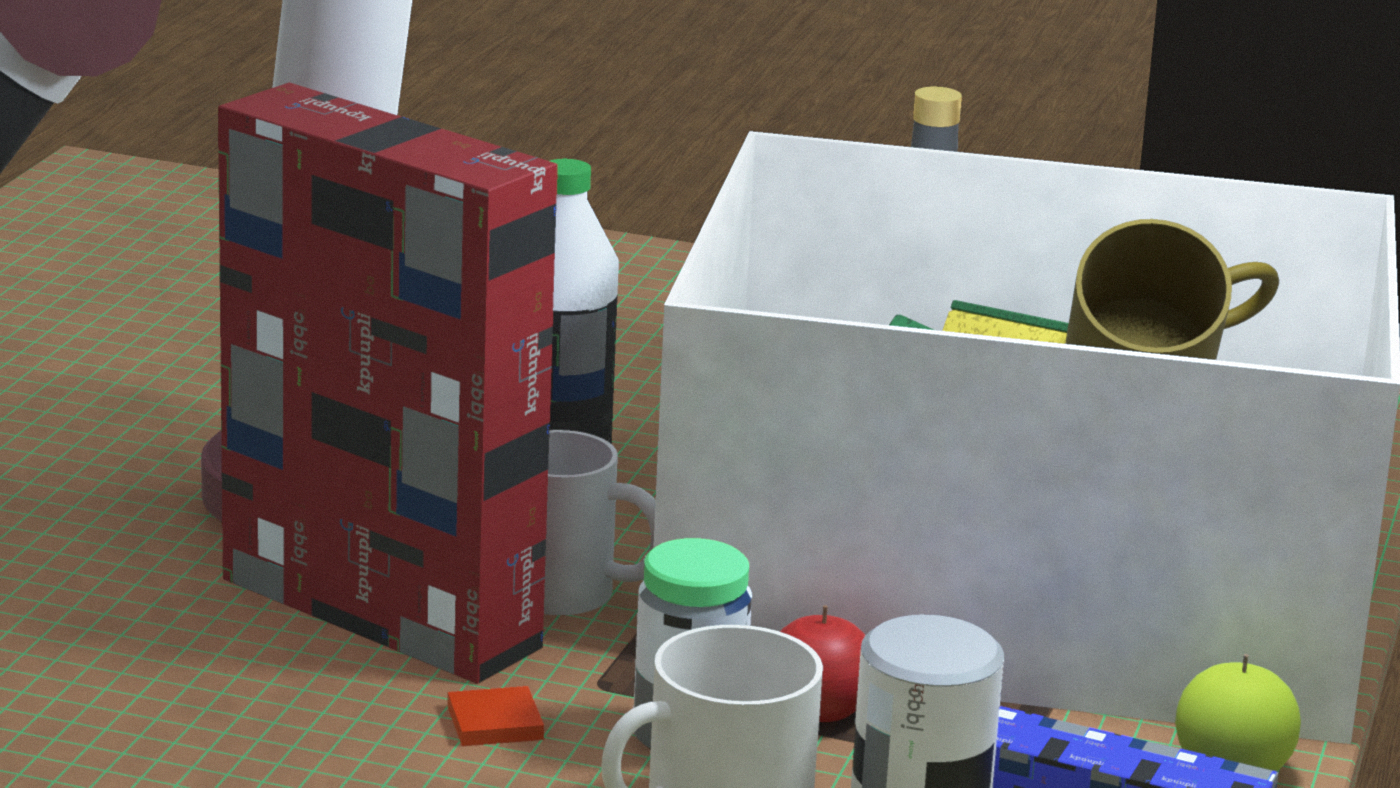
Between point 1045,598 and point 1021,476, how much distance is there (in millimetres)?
75

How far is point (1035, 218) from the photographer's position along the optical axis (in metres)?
2.16

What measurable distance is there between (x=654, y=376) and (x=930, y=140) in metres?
0.28

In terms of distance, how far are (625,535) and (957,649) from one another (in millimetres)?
401

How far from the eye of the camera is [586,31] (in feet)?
19.46

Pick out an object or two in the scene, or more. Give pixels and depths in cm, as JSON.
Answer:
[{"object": "box", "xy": [386, 375], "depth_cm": 192.6}]

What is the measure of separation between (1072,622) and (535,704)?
30.3cm

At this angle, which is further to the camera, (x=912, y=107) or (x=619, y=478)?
(x=912, y=107)

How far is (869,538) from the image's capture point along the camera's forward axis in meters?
1.94

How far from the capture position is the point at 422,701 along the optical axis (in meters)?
1.94

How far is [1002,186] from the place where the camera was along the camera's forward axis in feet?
7.08

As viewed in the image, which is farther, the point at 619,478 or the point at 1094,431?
the point at 619,478

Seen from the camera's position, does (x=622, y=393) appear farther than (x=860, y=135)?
No

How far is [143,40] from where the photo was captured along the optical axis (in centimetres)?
201.9

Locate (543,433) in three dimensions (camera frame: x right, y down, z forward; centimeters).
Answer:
(-8.8, 2.2, 194.1)

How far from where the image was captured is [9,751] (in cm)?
186.4

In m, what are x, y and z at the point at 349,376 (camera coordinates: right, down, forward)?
(-0.197, -0.010, 1.944)

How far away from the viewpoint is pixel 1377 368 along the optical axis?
2008 millimetres
